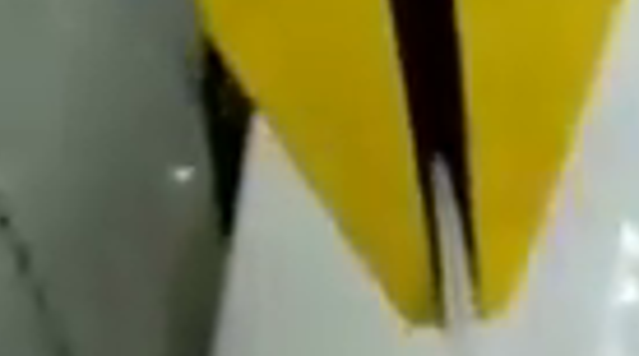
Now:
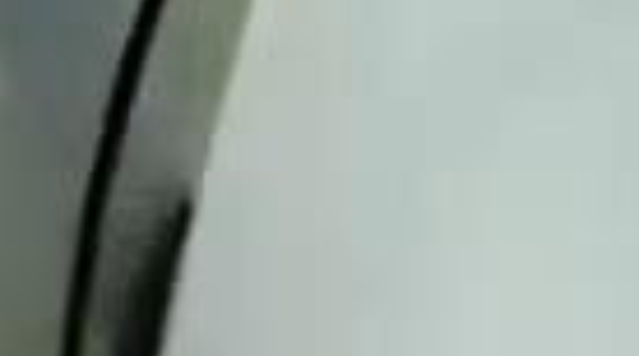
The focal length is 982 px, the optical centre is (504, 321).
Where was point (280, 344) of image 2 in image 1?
hidden
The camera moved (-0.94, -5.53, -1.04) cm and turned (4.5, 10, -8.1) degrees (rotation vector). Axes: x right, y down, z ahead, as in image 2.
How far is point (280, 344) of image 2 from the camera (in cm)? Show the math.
Same point in image 1: hidden, so can't triangulate
Depth ≈ 26.8 cm
